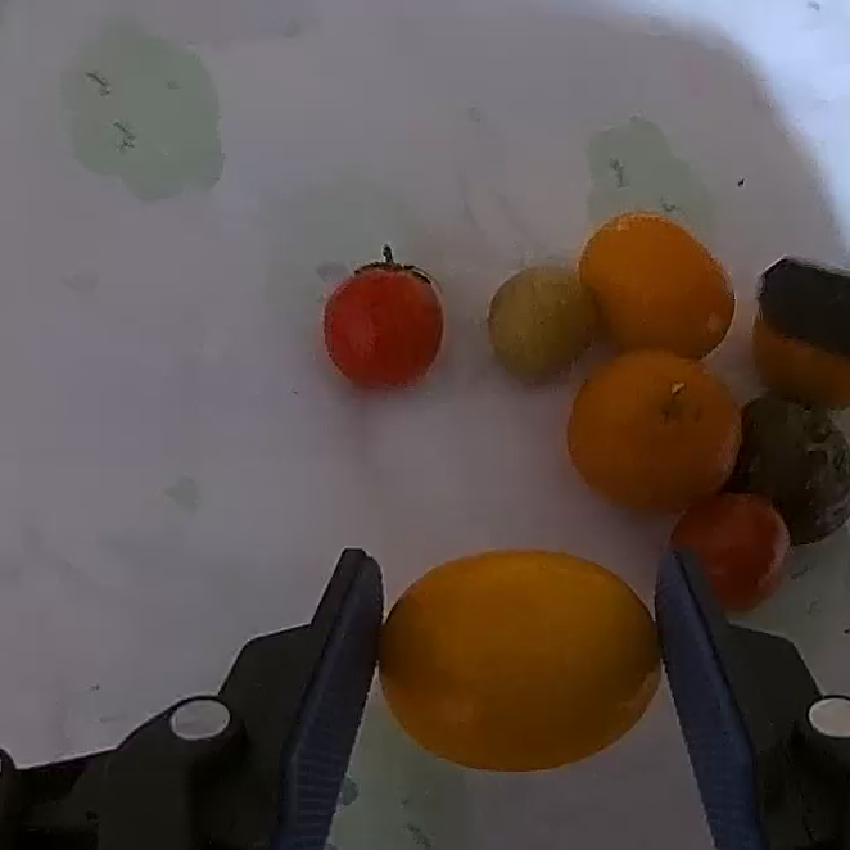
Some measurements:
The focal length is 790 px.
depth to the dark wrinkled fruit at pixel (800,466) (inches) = 7
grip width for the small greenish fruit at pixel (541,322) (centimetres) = 3
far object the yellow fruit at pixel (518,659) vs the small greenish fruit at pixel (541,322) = small greenish fruit
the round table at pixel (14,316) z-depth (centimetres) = 16
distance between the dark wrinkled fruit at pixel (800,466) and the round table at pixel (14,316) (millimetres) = 191
